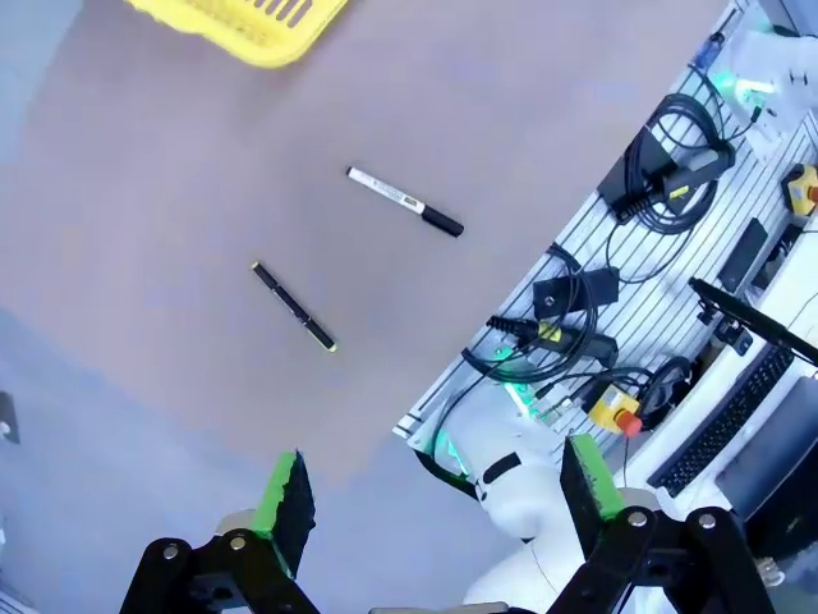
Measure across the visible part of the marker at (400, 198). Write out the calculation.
Real size ~ 13.5 cm
Opposite edges: (348, 168), (460, 232)
Size in the image = sqrt((460 - 348)**2 + (232 - 168)**2) = 129 px
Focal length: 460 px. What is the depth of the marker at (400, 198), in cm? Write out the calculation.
Depth = focal length * real size / size in the image = 460 * 13.5 / 129 = 48.1 cm
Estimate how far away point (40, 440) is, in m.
1.489
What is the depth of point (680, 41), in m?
0.435
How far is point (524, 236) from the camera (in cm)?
51.0
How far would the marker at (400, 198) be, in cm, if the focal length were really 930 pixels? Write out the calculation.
Depth = focal length * real size / size in the image = 930 * 13.5 / 129 = 97.3 cm
